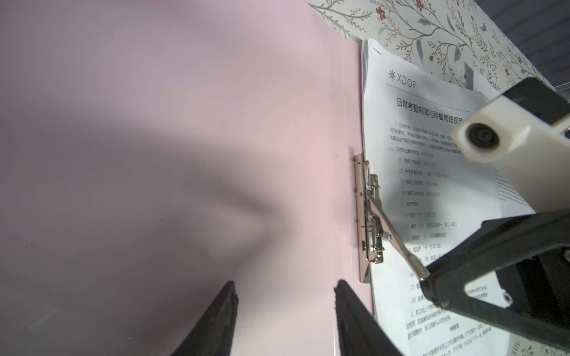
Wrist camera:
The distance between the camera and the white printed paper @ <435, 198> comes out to 8.2 inches.
